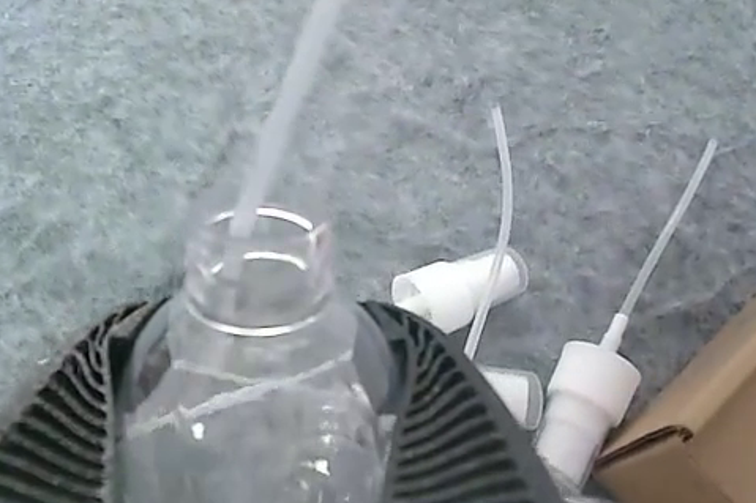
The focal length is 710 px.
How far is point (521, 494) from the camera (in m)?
0.085
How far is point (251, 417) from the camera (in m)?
0.109
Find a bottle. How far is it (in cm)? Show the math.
Pixel: (250, 454)
Endpoints: (122, 390), (390, 390)
Size in the image = 390 - 122 = 268 px
Physical size ≈ 4.2 cm
Depth = focal length × physical size / size in the image = 710 × 4.2 / 268 = 11.1 cm
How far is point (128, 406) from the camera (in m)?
0.107
